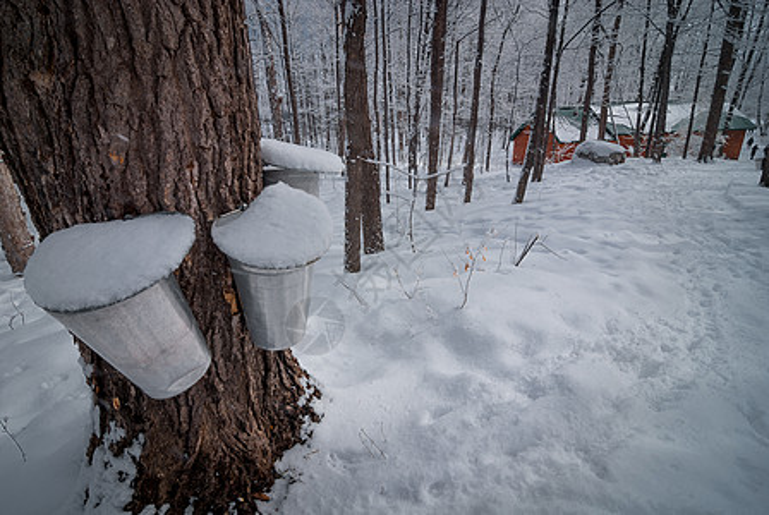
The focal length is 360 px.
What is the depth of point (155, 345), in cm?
73.1
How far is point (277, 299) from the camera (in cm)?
85.9
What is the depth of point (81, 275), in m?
0.606
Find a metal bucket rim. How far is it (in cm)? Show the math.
Location: (115, 301)
Edge pixels: (47, 311), (175, 278)
Size in the image = √((175 − 47)² + (311 − 278)²) = 132 px
Physical size ≈ 22.2 cm
Distance from the camera = focal length × physical size / size in the image = 360 × 22.2 / 132 = 60.5 cm
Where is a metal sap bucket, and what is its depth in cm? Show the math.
Location: (146, 339)
Edge pixels: (48, 311), (210, 363)
Size in the image = √((210 − 48)² + (363 − 311)²) = 170 px
Physical size ≈ 34.7 cm
Distance from the camera = focal length × physical size / size in the image = 360 × 34.7 / 170 = 73.5 cm
